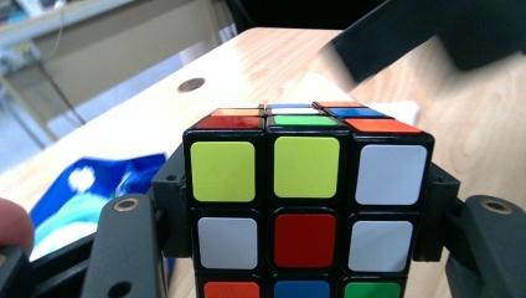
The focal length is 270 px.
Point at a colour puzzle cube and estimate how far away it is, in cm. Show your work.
Pixel: (305, 171)
Endpoints: (187, 199), (422, 199)
Size in pixels = 422 - 187 = 235 px
True size ≈ 6.0 cm
Depth = focal length × true size / size in pixels = 270 × 6.0 / 235 = 6.9 cm
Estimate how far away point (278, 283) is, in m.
0.076
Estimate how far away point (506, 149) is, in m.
0.217
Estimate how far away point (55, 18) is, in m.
1.178
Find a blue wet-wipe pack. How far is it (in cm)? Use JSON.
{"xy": [96, 180], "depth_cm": 24.5}
